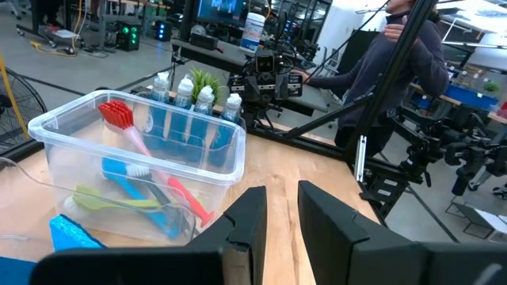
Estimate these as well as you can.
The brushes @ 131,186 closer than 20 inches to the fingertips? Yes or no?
yes
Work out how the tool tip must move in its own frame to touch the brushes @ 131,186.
6.6 inches left; 4.0 inches down; 7.4 inches forward
